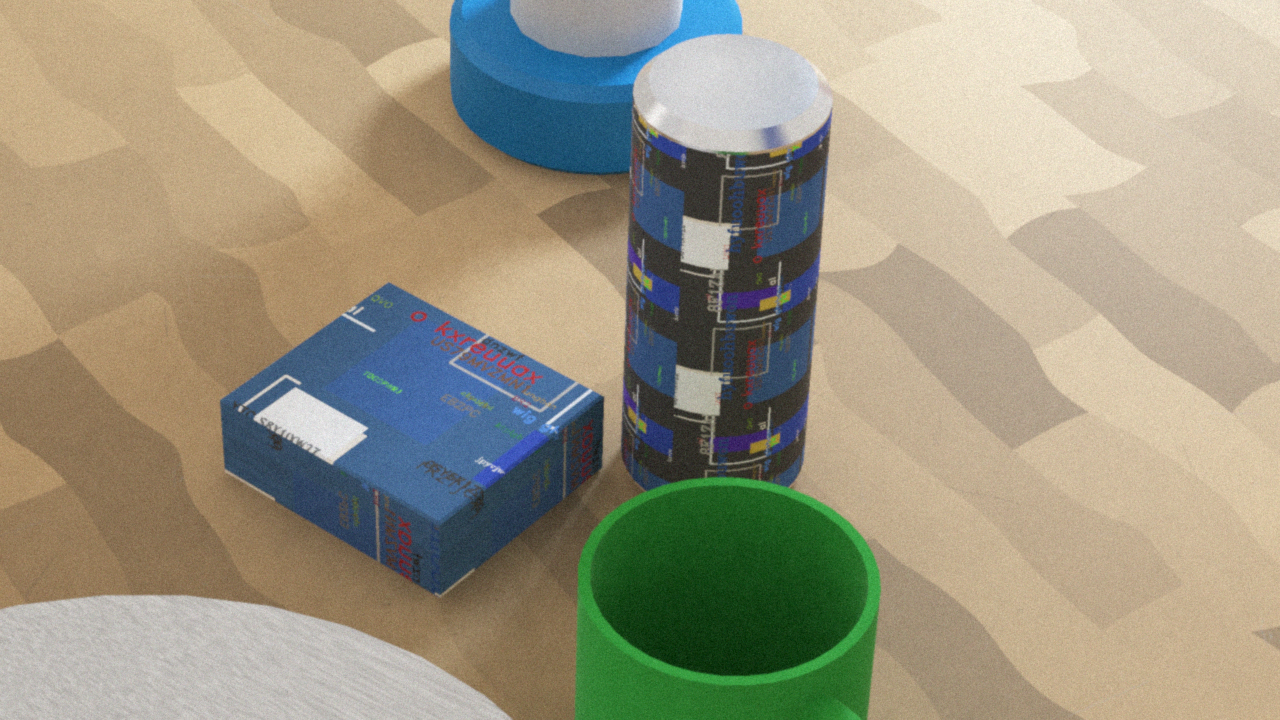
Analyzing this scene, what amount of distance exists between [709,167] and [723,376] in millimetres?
70

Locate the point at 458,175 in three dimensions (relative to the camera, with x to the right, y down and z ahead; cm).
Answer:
(-5.9, -6.0, 104.0)

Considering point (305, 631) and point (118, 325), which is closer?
point (305, 631)

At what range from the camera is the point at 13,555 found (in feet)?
2.934

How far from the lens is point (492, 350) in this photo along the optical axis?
0.926 metres

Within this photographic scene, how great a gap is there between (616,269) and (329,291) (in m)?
0.090

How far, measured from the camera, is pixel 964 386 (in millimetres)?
964

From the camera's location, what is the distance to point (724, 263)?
33.61 inches

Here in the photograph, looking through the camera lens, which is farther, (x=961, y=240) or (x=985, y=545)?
(x=961, y=240)

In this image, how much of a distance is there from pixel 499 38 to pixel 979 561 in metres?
0.253

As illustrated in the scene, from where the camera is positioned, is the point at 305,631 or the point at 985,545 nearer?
the point at 305,631

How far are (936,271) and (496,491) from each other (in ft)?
0.628

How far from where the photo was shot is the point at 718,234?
848 mm

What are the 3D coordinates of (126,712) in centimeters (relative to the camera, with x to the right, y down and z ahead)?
(-13.3, 9.2, 83.4)

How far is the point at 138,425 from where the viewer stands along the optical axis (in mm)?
939

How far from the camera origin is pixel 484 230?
1.017 meters

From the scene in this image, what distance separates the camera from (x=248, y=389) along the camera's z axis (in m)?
0.909

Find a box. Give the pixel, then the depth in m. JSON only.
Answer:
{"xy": [413, 437], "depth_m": 0.895}
